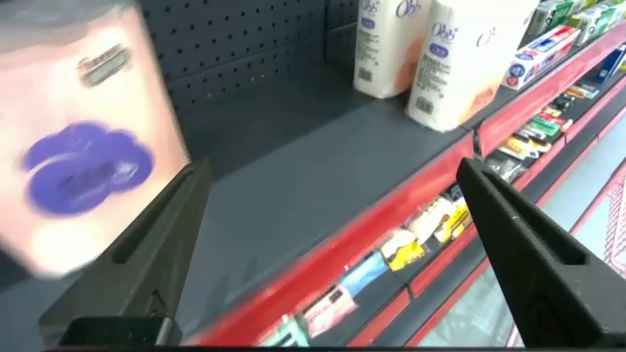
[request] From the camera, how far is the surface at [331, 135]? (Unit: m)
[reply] Approx. 0.424 m.
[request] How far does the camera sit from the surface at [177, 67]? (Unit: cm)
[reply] Approx. 43.7 cm.
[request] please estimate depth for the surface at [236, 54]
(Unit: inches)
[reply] Approx. 19.0 in.
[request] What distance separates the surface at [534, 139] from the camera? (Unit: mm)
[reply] Approx. 1054 mm.
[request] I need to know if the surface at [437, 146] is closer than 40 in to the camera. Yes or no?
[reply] Yes.
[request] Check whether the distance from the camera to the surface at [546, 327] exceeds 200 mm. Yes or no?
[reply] No.
